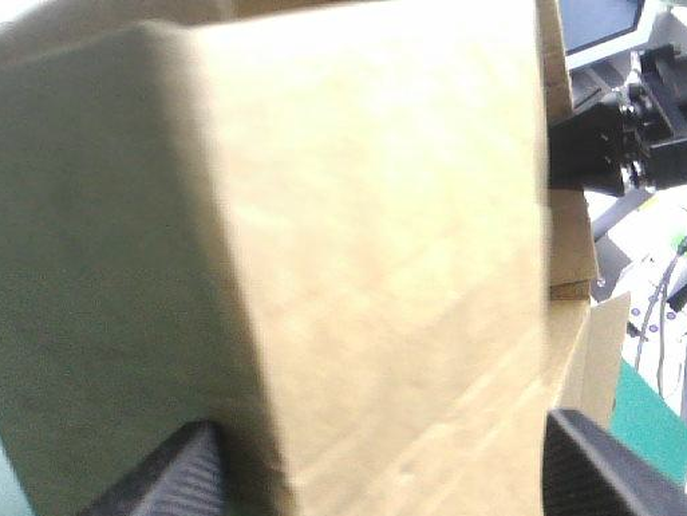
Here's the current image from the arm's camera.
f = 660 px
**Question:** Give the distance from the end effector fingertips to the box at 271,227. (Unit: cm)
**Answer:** approx 5 cm

